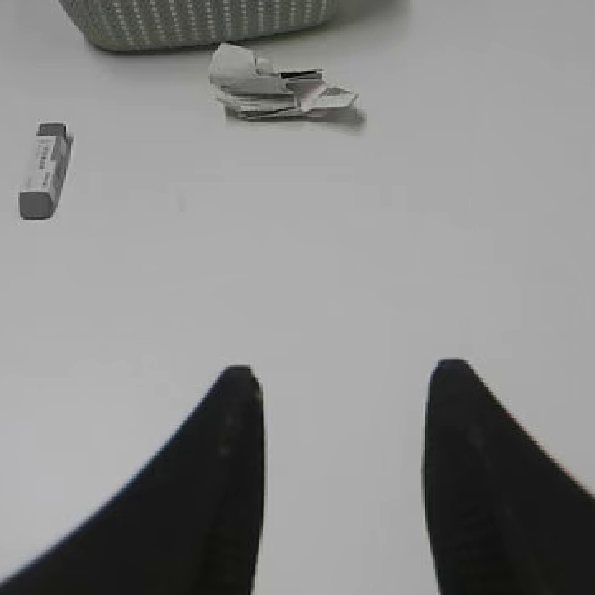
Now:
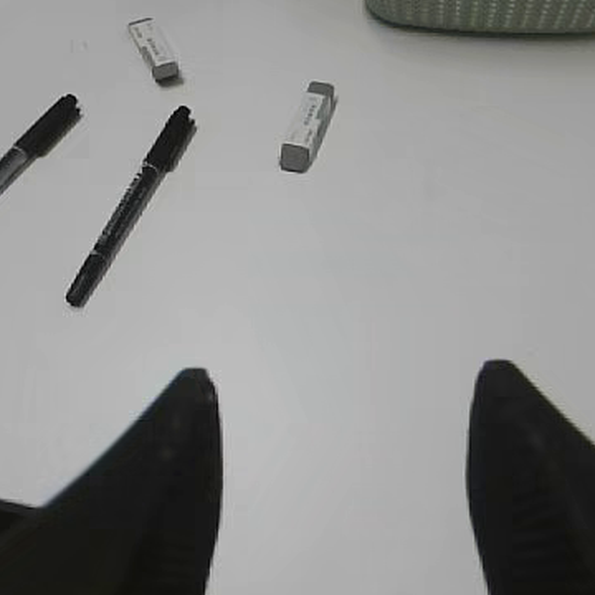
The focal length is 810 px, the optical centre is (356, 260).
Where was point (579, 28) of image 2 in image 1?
[299, 25]
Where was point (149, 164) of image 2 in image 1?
out of view
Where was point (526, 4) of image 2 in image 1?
[241, 10]
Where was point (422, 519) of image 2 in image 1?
hidden
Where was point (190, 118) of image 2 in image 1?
out of view
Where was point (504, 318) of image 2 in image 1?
[276, 314]
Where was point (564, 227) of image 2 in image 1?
[317, 215]
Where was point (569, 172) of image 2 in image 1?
[314, 162]
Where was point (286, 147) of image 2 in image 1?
[24, 196]
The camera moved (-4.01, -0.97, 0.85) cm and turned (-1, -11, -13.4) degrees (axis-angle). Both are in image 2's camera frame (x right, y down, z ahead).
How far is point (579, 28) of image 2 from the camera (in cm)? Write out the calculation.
Same point in image 1: (299, 25)
Lens distortion: small
With the camera's turn undone = (299, 25) rotated by (1, 11, 13.4) degrees = (513, 18)
Shift in x = 513 − 579 = -66 px
Pixels from centre = 513 − 356 = 157 px
Depth = (focal length × move right − pixels from centre × move ahead) ÷ shift = (810 × (-4.01) − 157 × 0.85) ÷ (-66) = (-3248.1 − 133.45) ÷ (-66) = -3381.55 ÷ (-66) = 51.2 cm
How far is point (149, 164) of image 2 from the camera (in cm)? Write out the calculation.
Same point in image 1: out of view, so can't triangulate
Estimated depth ≈ 44.7 cm
